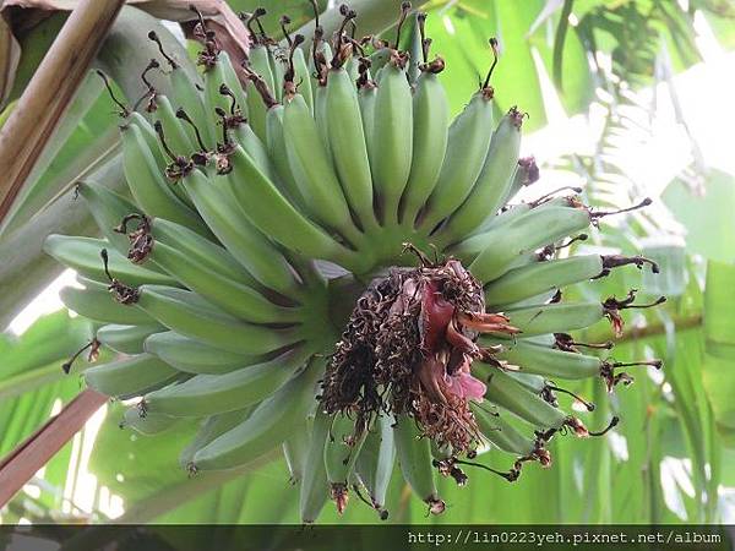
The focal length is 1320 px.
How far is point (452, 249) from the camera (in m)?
0.986
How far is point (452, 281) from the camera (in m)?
0.887
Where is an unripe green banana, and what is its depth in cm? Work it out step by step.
Location: (226, 388)
Edges: (146, 410), (303, 365)
Size in the image = √((303 − 146)² + (410 − 365)²) = 163 px
True size ≈ 11.9 cm
Distance = focal length × true size ÷ size in the image = 1320 × 11.9 ÷ 163 = 96.4 cm
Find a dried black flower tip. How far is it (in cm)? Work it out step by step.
Location: (414, 352)
Edges: (360, 432), (458, 263)
Size in the image = √((458 − 360)² + (432 − 263)²) = 195 px
True size ≈ 13.2 cm
Distance = focal length × true size ÷ size in the image = 1320 × 13.2 ÷ 195 = 89.4 cm
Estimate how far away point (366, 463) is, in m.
1.052
